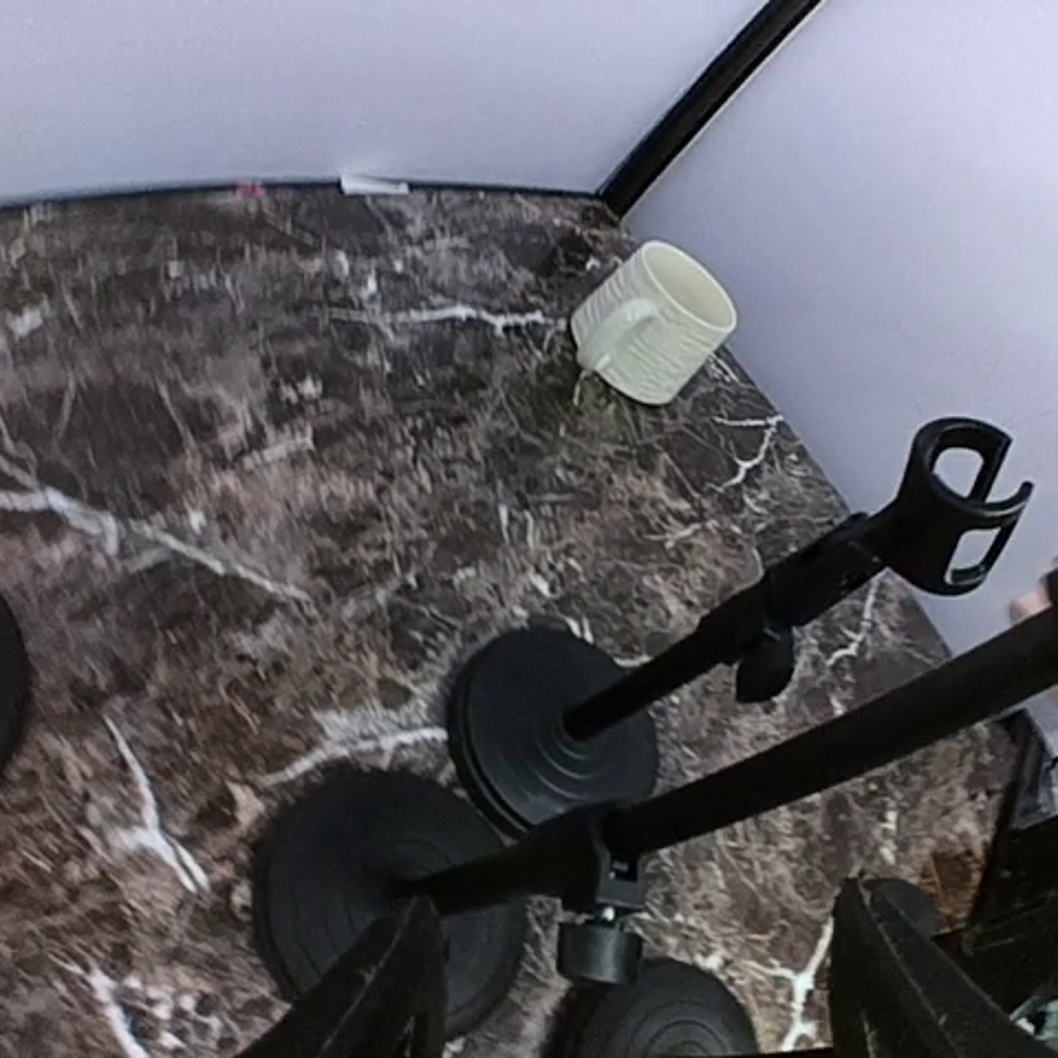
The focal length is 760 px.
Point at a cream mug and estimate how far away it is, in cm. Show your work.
Position in the image: (662, 314)
Opposite edges: (604, 282), (699, 368)
Size in the image = √((699 - 604)² + (368 - 282)²) = 128 px
True size ≈ 9.3 cm
Depth = focal length · true size / size in the image = 760 · 9.3 / 128 = 55.2 cm
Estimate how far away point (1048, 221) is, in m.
0.583
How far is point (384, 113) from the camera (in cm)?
48.4
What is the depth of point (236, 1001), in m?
0.205
